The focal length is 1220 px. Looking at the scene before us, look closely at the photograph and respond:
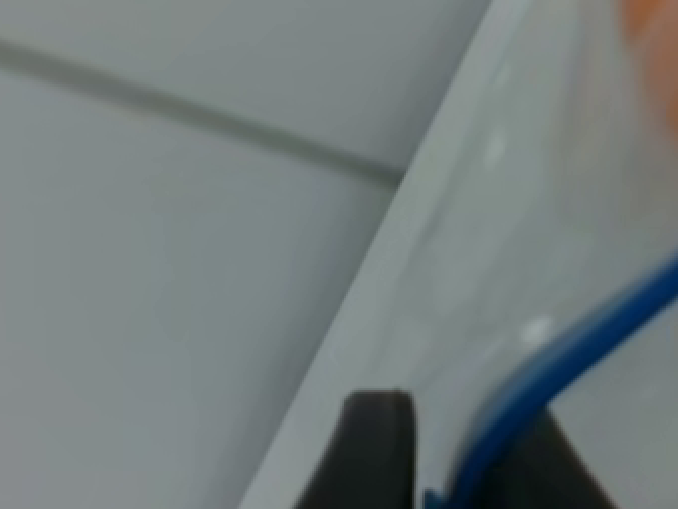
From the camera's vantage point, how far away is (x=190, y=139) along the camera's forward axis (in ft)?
1.005

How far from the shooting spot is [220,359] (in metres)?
0.322

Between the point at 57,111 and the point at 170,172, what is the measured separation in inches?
1.22

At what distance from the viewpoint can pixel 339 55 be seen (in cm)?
29.6

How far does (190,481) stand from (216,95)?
0.104m

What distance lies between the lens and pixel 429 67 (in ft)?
0.972

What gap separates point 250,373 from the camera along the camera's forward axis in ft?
1.055

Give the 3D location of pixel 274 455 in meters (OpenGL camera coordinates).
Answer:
(-0.016, -0.051, -0.318)

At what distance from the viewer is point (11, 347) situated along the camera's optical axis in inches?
12.79

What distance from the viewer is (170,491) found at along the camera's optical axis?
33.3 centimetres

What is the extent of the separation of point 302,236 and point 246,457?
6.1 cm

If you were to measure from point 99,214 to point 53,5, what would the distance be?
0.176ft

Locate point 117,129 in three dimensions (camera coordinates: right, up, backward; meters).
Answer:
(-0.055, 0.031, -0.307)

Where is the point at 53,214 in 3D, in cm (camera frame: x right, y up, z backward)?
(-7.2, 1.0, -31.5)

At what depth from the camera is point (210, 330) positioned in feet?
1.052

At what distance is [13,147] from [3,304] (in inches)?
1.63

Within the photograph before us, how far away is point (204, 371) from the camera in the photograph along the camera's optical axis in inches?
12.73

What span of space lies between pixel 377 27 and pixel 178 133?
5.7cm
